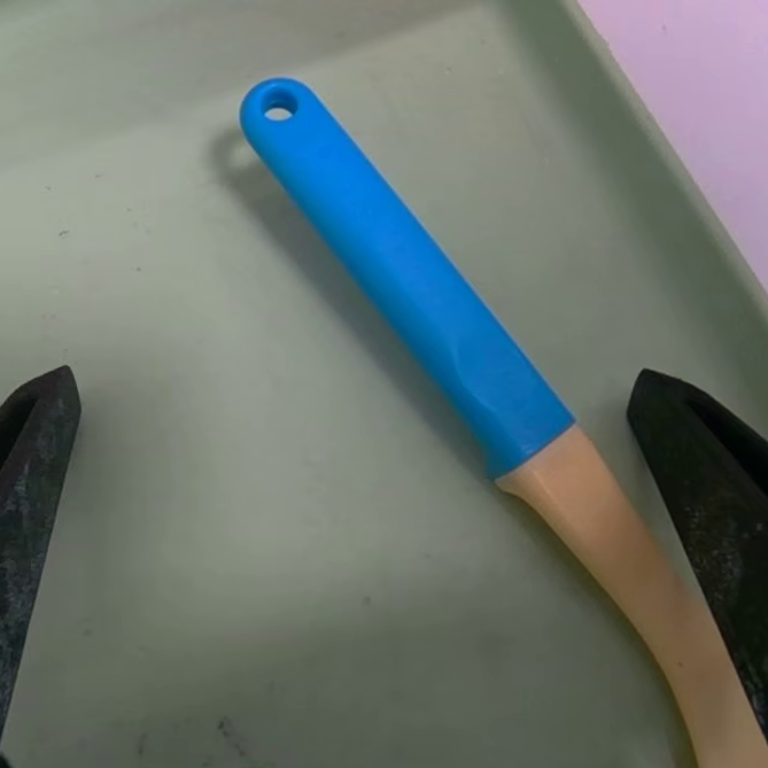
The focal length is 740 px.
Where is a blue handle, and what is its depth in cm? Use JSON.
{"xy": [513, 411], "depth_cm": 11.7}
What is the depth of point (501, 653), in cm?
12.1
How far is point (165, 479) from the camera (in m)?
0.130
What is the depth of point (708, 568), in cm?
10.0
